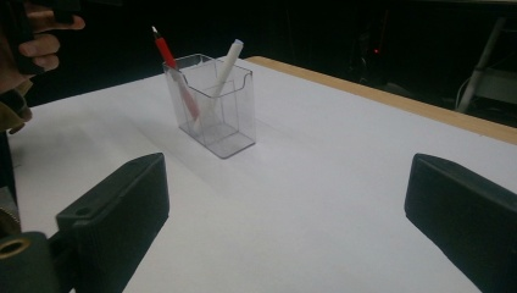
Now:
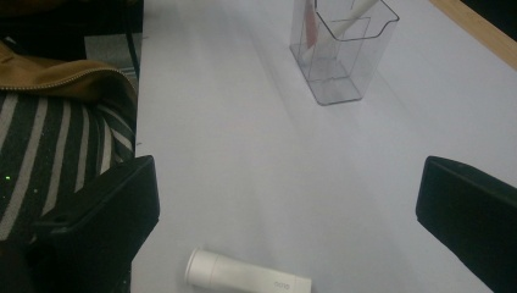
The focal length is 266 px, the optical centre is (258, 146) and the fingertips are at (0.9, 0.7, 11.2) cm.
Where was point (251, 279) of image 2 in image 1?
out of view
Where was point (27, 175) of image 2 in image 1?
out of view
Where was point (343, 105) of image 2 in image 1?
[243, 152]
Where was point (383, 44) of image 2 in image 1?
[250, 93]
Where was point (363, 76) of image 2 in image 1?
[249, 126]
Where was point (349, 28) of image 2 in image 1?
[221, 93]
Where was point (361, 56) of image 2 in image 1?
[241, 115]
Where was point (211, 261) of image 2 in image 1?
out of view
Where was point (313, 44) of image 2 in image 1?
[198, 115]
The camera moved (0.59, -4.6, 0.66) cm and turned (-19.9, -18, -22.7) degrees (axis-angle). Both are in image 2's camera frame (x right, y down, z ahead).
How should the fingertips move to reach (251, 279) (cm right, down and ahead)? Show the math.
Match in image 1: out of view, so can't triangulate
Estimated depth: about 18.3 cm
Right of the camera = (x - centre x) * depth / focal length = (251 - 258) * 18.3 / 266 = -0.5 cm
Down from the camera = (y - centre y) * depth / focal length = (279 - 146) * 18.3 / 266 = 9.2 cm
From the fingertips = (right, down, depth) - fingertips = (-0.5, 9.2, 18.3) - (0.9, 0.7, 11.2) = (-1.4, 8.5, 7.1) cm
Is that point where the fingertips would close? no
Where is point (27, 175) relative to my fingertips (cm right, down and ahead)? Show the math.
Match in image 1: out of view, so can't triangulate
Estimated depth: about 23.2 cm
Right of the camera: about -20.4 cm
Down from the camera: about 2.5 cm
From the fingertips = (right, down, depth) - fingertips = (-20.4, 2.5, 23.2) - (0.9, 0.7, 11.2) = (-21.3, 1.8, 12.0) cm
Is that point where the fingertips would close? no
